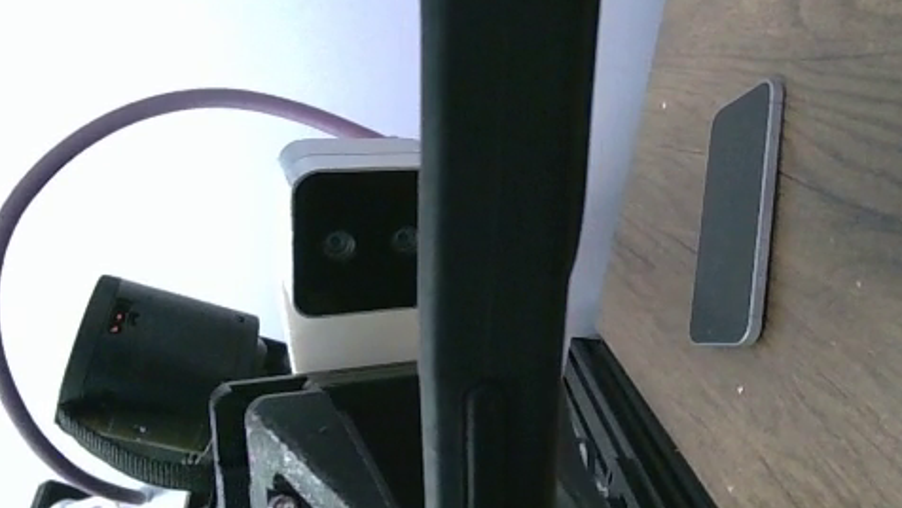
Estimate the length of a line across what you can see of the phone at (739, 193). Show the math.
Physical span ≈ 14.6 cm
Endpoints: (724, 345), (750, 90)
Apparent span = √((750 − 724)² + (345 − 90)²) = 256 px
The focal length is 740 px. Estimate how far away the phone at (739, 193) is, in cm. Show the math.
Depth = focal length × physical span / apparent span = 740 × 14.6 / 256 = 42.2 cm
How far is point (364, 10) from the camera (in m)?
0.630
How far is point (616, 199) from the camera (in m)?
0.723
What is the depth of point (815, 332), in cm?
34.5
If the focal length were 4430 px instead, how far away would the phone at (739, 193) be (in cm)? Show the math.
Depth = focal length × physical span / apparent span = 4430 × 14.6 / 256 = 252.6 cm
